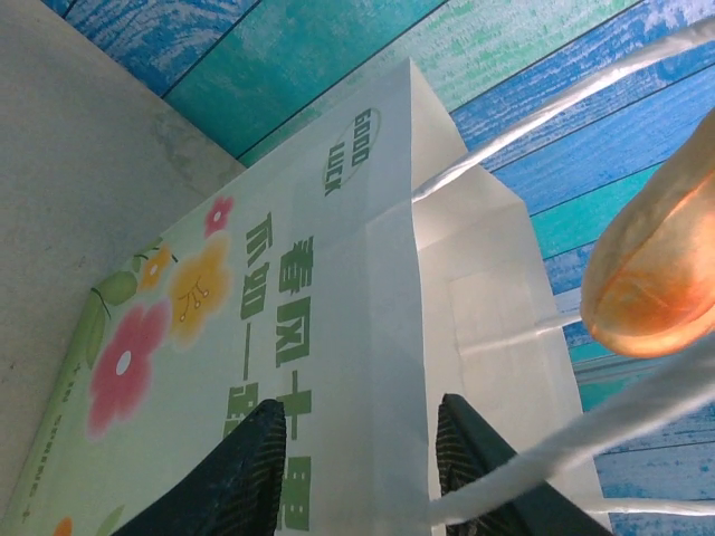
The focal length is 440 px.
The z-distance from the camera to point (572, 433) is 64 mm.
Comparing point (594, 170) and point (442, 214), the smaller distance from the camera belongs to point (442, 214).
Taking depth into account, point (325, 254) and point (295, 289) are 16 mm apart.
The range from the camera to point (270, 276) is 161 mm.
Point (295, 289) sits 148 mm from the camera.
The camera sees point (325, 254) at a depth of 145 mm.
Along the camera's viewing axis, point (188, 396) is 164 mm out.
